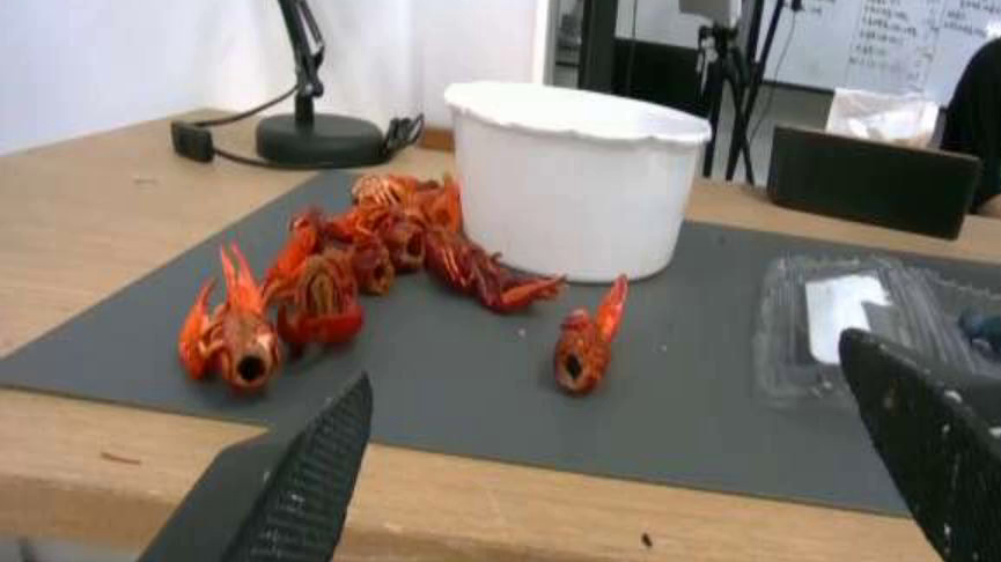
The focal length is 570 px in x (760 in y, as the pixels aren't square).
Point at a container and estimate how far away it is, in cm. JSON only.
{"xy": [576, 177], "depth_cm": 39.4}
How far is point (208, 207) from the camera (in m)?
0.488
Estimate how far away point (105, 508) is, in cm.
21.9
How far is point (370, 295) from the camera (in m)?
0.378
